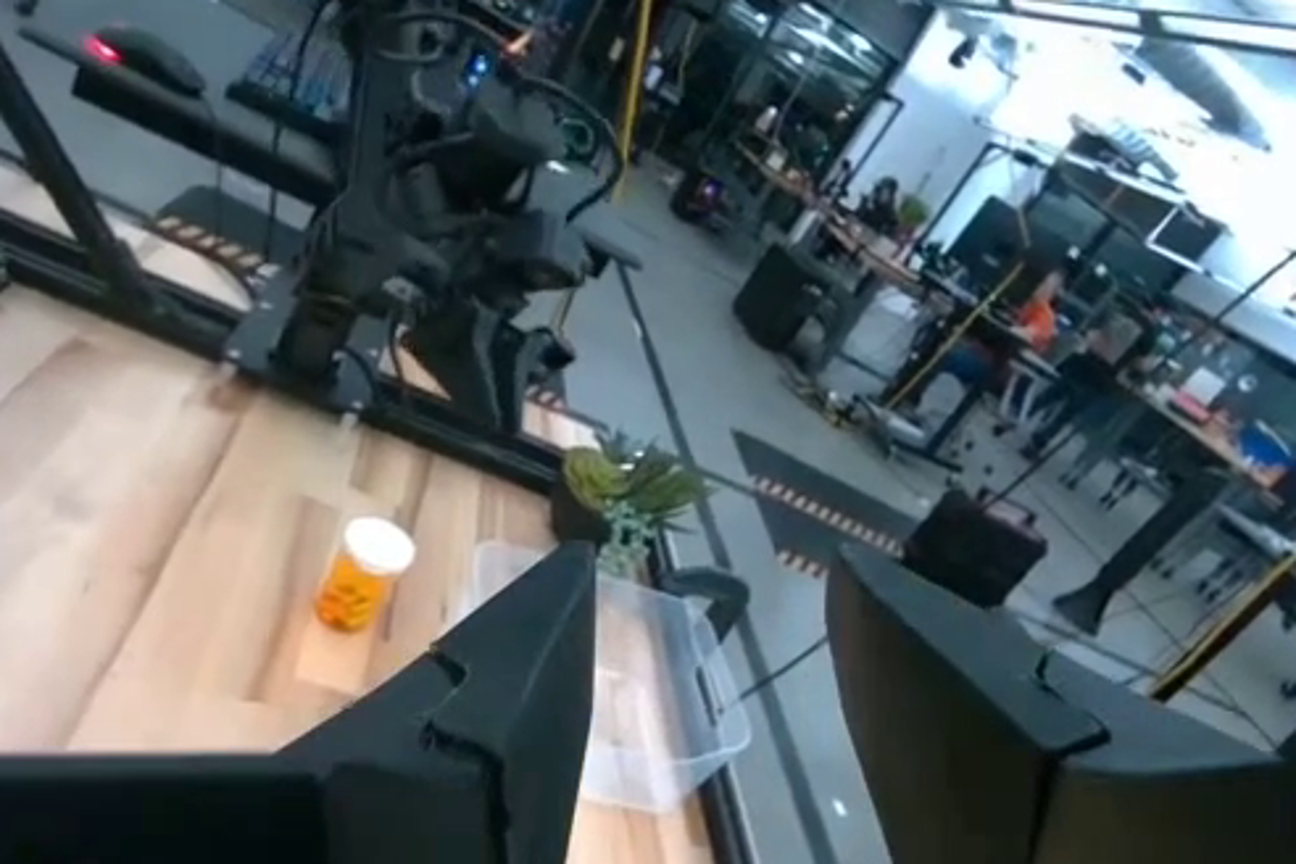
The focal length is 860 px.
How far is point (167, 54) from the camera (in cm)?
97.9
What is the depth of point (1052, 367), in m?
4.901
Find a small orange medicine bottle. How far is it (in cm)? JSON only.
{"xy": [375, 554], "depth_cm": 53.7}
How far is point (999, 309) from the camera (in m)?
4.811
